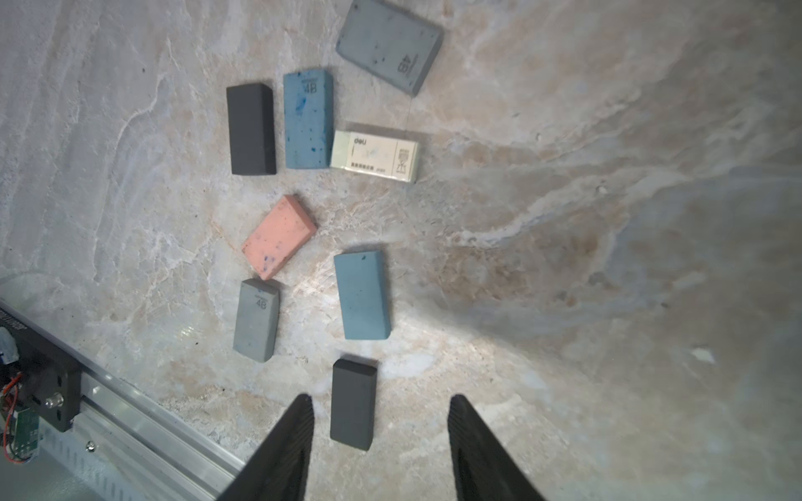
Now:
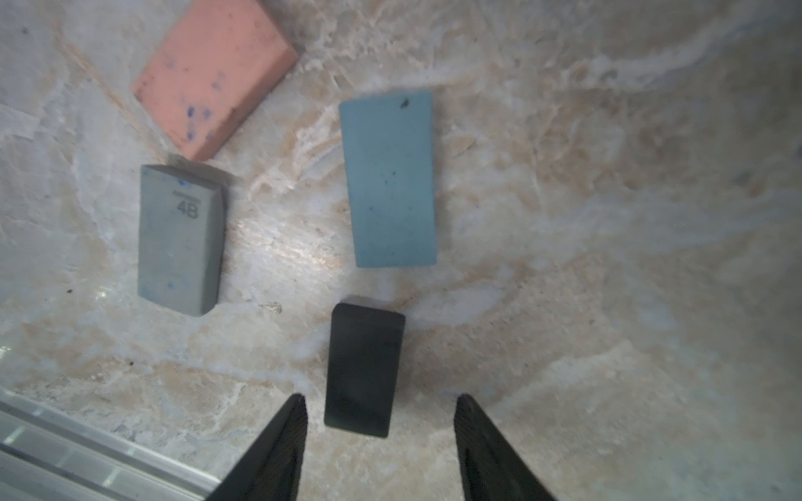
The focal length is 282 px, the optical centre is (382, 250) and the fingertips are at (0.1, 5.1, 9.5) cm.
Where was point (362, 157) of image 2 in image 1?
[345, 282]
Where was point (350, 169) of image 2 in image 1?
[339, 287]
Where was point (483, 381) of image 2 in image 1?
[429, 417]
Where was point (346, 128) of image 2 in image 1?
[337, 268]
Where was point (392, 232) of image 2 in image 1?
[361, 321]
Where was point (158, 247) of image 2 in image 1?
[245, 322]
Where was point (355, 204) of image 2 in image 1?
[343, 305]
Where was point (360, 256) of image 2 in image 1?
[346, 333]
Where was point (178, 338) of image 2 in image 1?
[251, 375]
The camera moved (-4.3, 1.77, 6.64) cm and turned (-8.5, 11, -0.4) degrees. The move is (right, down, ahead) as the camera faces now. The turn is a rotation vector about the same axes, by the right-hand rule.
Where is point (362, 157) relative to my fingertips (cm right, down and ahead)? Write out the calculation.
In image 1: (345, 282)
Lens distortion: small, but non-square pixels can throw off triangulation
Depth: about 7.8 cm
Right of the camera: about -0.6 cm
Down from the camera: about -2.4 cm
Offset = (right, down, depth) - fingertips = (-0.6, -2.4, 7.8) - (0.1, 5.1, 9.5) = (-0.7, -7.5, -1.7) cm
Is that point where the fingertips would close? no
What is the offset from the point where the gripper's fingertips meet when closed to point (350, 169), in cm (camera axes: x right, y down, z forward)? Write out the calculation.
In image 1: (339, 287)
Lens distortion: small, but non-square pixels can throw off triangulation
Depth: about 8.0 cm
Right of the camera: about -0.9 cm
Down from the camera: about -2.1 cm
Offset = (right, down, depth) - fingertips = (-0.9, -2.1, 8.0) - (0.1, 5.1, 9.5) = (-1.0, -7.2, -1.5) cm
Is that point where the fingertips would close? no
